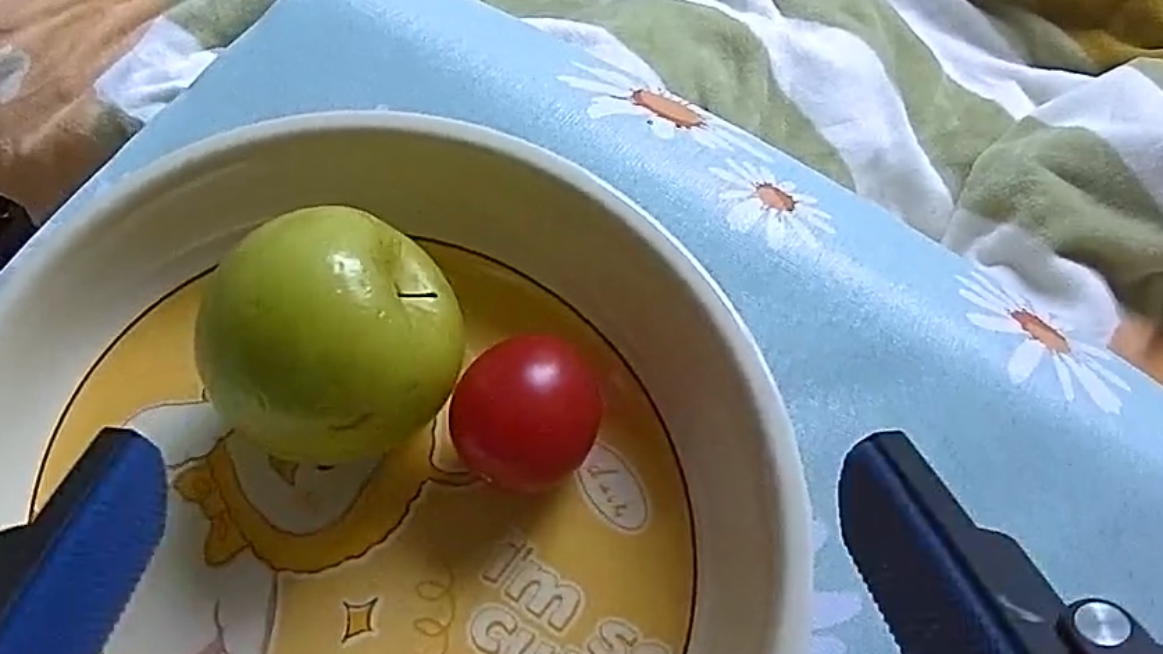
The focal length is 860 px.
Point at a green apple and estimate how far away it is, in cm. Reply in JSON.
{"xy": [327, 339], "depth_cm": 15.4}
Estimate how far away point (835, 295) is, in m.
0.203
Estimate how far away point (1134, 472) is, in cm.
16.5
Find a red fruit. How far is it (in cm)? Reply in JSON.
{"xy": [528, 401], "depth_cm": 16.6}
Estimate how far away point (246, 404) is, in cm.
16.2
